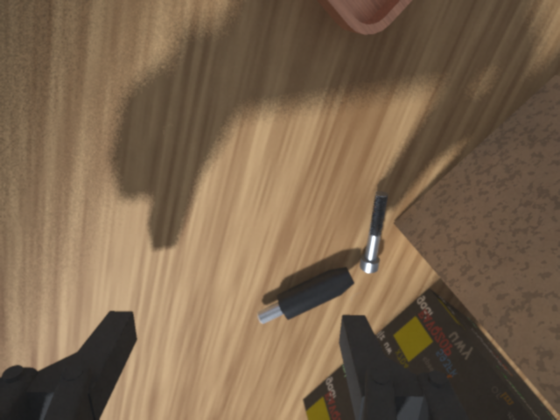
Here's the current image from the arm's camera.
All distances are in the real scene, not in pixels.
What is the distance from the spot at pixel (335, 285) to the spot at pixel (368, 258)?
Roughly 1.8 centimetres
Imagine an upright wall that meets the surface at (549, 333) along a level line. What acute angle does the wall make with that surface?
Roughly 0°
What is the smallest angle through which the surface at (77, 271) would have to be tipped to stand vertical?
Roughly 90°
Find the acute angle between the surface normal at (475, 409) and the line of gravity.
Roughly 90°
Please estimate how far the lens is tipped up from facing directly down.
Roughly 30°
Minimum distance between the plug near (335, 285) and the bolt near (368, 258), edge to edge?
Roughly 0.5 centimetres
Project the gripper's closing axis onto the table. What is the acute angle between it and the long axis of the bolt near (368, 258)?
Roughly 90°
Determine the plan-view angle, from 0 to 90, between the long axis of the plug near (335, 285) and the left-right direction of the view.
Roughly 25°
